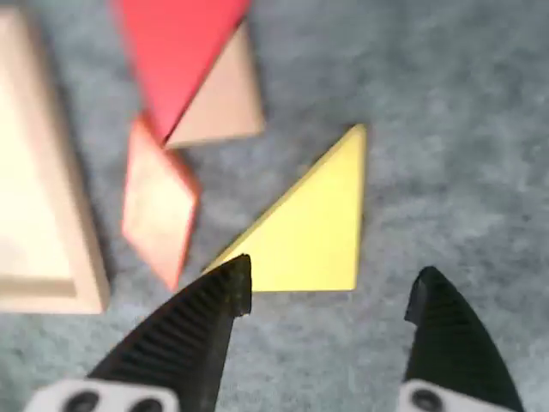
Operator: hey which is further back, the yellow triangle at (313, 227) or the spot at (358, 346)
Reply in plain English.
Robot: The spot at (358, 346), it's more distant.
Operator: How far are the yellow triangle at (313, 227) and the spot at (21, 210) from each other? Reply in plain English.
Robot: 11.8 cm
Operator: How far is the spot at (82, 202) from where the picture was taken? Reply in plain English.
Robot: I'd estimate 15.3 cm.
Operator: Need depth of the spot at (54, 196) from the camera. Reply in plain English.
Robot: Somewhere near 14.6 cm.
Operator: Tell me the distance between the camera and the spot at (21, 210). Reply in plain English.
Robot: 15.7 cm or so.
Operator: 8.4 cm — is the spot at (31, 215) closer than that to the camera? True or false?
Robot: False.
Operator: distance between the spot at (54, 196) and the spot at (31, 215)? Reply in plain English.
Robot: About 2.1 cm.
